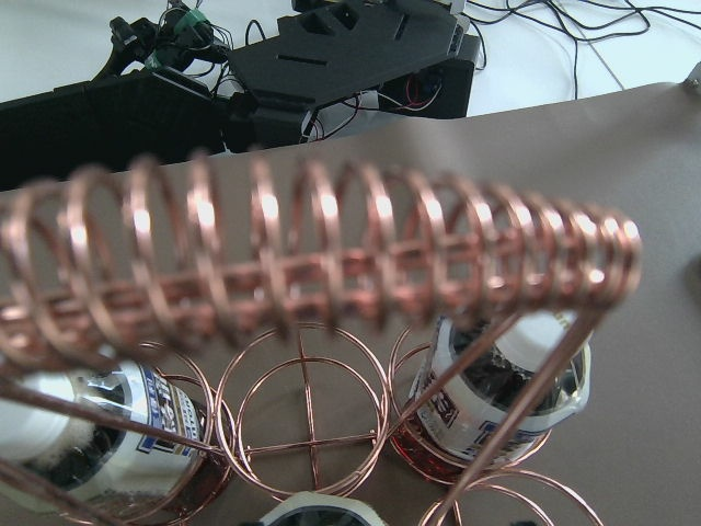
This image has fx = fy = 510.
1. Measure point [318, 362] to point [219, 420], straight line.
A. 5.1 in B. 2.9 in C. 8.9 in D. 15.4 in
A
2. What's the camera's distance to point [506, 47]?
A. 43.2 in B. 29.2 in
B
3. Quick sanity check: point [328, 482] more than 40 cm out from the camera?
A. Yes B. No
B
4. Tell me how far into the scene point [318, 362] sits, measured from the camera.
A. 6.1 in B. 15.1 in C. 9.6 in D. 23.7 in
B
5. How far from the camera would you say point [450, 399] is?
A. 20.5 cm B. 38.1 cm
A
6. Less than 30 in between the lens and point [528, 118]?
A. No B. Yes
B
